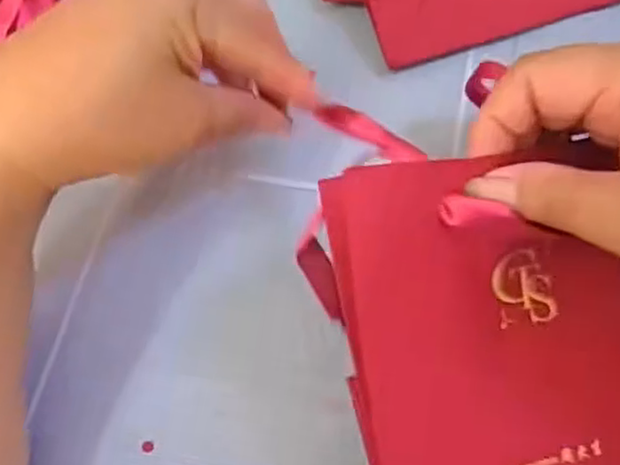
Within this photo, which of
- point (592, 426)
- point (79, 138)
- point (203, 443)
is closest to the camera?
point (79, 138)

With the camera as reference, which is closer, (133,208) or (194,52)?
(194,52)

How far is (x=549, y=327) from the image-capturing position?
25.7cm

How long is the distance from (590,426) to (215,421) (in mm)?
152

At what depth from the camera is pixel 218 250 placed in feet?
1.030

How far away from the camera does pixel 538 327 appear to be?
0.255 meters

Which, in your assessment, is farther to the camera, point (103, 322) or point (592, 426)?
point (103, 322)

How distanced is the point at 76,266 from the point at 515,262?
194 mm

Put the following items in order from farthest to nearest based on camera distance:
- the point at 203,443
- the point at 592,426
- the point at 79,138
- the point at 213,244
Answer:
the point at 213,244
the point at 203,443
the point at 592,426
the point at 79,138

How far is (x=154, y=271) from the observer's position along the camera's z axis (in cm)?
31.4

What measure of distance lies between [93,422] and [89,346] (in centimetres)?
3.4

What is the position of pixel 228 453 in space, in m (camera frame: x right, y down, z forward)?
(-0.034, 0.094, 0.284)

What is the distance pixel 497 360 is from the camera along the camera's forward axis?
247 millimetres

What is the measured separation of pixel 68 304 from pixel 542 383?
207mm

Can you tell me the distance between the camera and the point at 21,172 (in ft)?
0.717

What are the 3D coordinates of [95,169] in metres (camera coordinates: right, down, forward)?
(-0.073, -0.021, 0.237)

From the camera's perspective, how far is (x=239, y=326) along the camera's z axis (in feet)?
1.000

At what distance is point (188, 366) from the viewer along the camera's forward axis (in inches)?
11.77

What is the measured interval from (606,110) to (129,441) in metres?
0.223

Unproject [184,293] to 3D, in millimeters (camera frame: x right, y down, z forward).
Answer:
(-57, 28, 310)

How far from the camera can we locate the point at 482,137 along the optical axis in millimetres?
230

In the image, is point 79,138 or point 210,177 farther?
point 210,177

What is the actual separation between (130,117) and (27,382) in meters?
0.137
